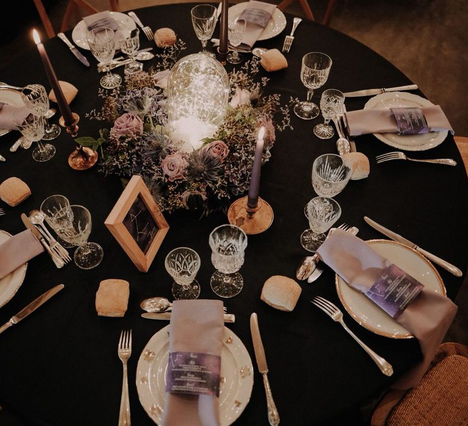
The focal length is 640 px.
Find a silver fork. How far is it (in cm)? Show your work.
Position in the image: (339, 319)
Opposite edges: (315, 296), (392, 373)
Span in the image = sqrt((392 - 315)^2 + (373 - 296)^2) = 109 px
Real span: about 23.1 cm
Depth = focal length * real span / span in the image = 640 * 23.1 / 109 = 135.6 cm
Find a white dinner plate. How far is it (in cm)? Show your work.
Position in the image: (228, 385)
Opposite edges: (136, 373), (252, 379)
Span in the image = sqrt((252 - 136)^2 + (379 - 373)^2) = 116 px
Real span: about 23.2 cm
Depth = focal length * real span / span in the image = 640 * 23.2 / 116 = 128.0 cm
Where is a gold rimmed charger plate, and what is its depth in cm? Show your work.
Position in the image: (370, 308)
Opposite edges: (358, 322), (420, 254)
Span in the image = sqrt((420 - 358)^2 + (322 - 254)^2) = 92 px
Real span: about 20.0 cm
Depth = focal length * real span / span in the image = 640 * 20.0 / 92 = 139.1 cm
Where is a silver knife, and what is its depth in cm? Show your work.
Position in the image: (262, 369)
Opposite edges: (251, 314), (275, 425)
Span in the image = sqrt((275 - 251)^2 + (425 - 314)^2) = 114 px
Real span: about 23.0 cm
Depth = focal length * real span / span in the image = 640 * 23.0 / 114 = 129.1 cm
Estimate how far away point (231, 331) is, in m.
1.335
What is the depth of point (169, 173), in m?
1.466
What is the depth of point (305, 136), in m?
1.696
